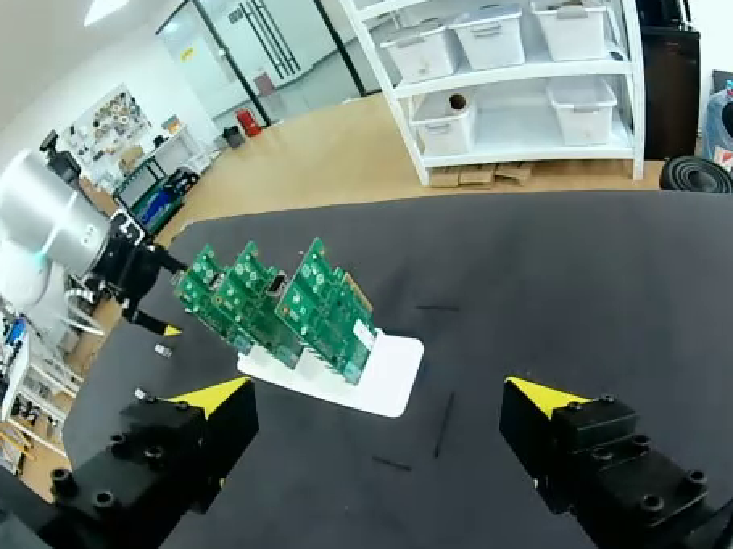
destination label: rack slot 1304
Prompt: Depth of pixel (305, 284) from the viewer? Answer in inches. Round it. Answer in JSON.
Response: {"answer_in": 9}

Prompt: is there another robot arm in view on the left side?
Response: yes, there is

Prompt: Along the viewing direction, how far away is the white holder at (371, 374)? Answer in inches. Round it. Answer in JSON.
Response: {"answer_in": 12}

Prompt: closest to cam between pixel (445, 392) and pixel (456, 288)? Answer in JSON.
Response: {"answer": "pixel (445, 392)"}

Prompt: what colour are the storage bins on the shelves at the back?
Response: white, slightly see-through

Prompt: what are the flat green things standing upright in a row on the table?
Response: they're green circuit boards.

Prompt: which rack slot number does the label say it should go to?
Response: it should go to rack slot 1304.

